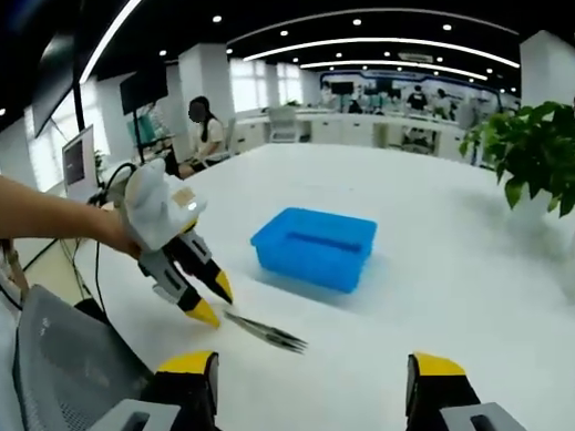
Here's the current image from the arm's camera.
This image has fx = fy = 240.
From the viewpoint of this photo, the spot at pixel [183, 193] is 20.9 cm away.
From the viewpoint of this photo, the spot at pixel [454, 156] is 202.1 cm away.
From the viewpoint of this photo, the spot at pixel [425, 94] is 432.5 cm away.
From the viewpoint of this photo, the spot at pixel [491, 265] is 29.0 cm away.
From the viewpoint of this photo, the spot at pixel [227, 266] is 38.1 cm away.
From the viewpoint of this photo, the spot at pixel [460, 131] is 199.2 cm away.
